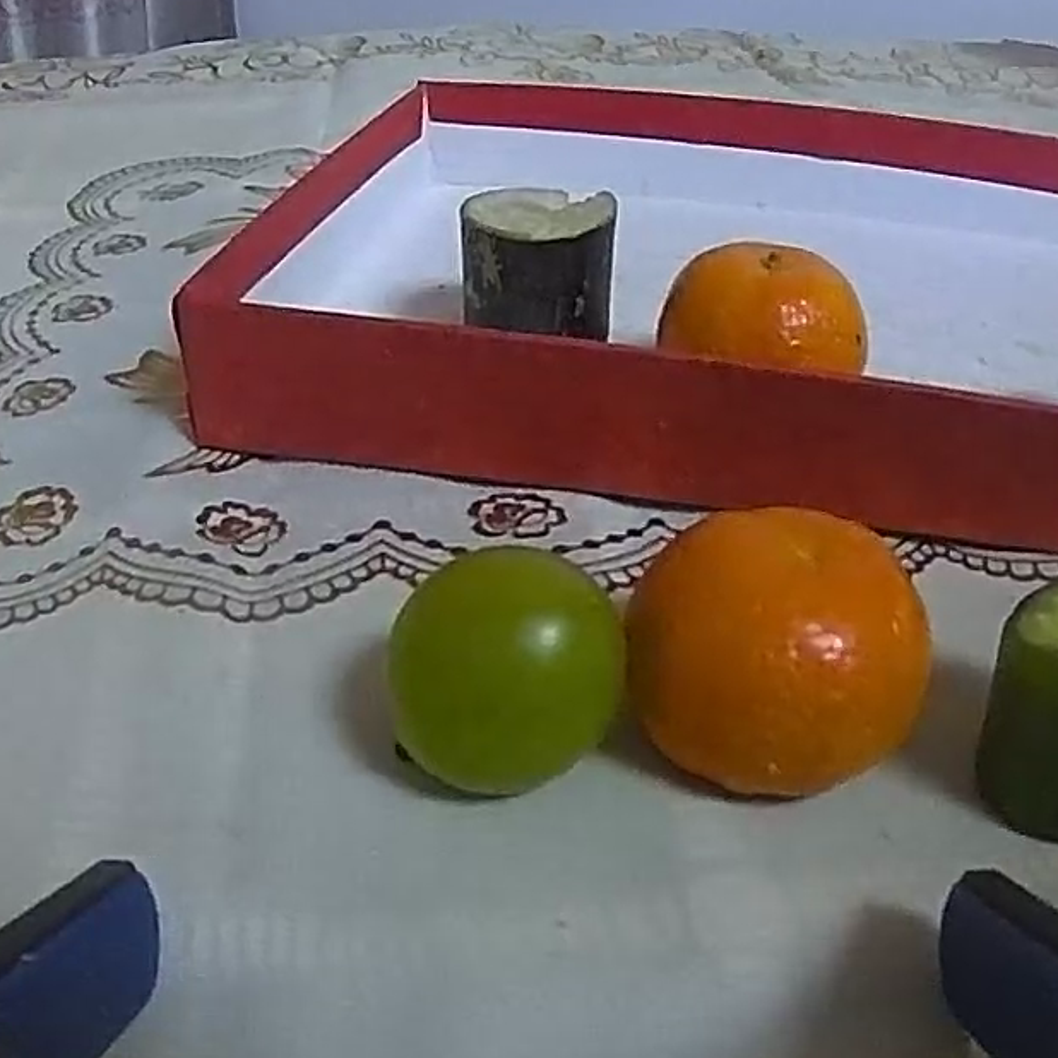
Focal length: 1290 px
**Question:** Starting at the orange seen at 772,635 and applying the offset to the shallow red box lid twice, on which side of the shallow red box lid do you land, left or right?
**Answer:** right

**Question:** Which way, left or right, is the wrong direction to pan the camera to centre the shallow red box lid?
**Answer:** left

**Question:** Within the frame, could more equal-width items be lined up side by side to the left of the orange seen at 772,635 than to its right?
**Answer:** yes

**Question:** Rotate this image 180 degrees: would the shallow red box lid then appear lower than the orange seen at 772,635?
**Answer:** yes

**Question:** A scanner reads this picture one horizontal line at a time, beginning with the top line. Which of the orange seen at 772,635 or the shallow red box lid does it reach first?
**Answer:** the shallow red box lid

